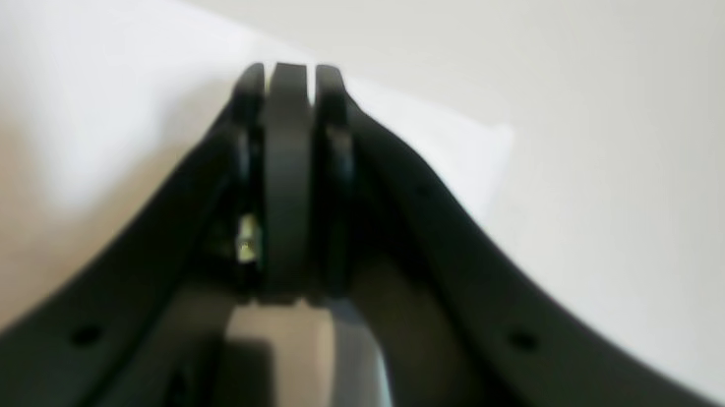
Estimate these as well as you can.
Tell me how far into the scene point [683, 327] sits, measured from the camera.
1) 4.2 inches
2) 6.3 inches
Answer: 2
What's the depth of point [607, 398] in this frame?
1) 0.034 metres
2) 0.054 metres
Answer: 2
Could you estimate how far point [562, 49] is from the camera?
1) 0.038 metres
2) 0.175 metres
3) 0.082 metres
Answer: 2
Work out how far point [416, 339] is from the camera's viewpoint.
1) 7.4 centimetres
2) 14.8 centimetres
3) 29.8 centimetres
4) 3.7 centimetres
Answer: 1
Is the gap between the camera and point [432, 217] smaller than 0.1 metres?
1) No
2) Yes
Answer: 2
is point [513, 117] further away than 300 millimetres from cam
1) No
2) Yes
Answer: 1
